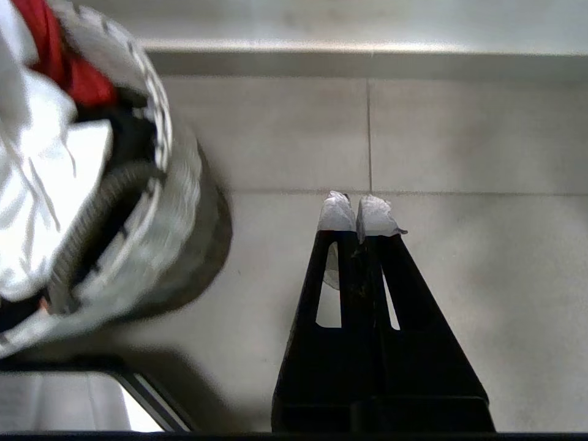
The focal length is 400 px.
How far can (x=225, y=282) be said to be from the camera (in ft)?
2.277

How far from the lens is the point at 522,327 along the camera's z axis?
636 millimetres

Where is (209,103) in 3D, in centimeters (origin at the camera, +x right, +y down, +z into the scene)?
(-16.6, -23.0, 78.9)

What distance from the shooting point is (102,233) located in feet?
1.186

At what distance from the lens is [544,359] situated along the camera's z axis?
0.621m

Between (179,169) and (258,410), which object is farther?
(258,410)

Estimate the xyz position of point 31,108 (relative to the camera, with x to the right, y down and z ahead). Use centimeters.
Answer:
(-22.8, -9.8, 35.8)

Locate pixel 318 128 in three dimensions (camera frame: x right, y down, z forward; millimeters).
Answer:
(47, -176, 758)

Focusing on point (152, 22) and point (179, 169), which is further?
point (152, 22)

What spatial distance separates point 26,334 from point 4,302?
2.54 inches

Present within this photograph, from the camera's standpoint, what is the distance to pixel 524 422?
593 mm

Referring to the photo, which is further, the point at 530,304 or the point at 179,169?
the point at 530,304

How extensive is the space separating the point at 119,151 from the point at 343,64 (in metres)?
0.510

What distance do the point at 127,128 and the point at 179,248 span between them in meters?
0.144

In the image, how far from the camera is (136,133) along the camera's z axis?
15.07 inches

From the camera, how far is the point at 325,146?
29.42 inches

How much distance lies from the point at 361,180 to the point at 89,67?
45.1 centimetres

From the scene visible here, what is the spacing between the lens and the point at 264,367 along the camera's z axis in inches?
25.51

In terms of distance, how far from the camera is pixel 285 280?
0.685 metres

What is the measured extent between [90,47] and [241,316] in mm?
442

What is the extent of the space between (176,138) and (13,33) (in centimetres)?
16.4
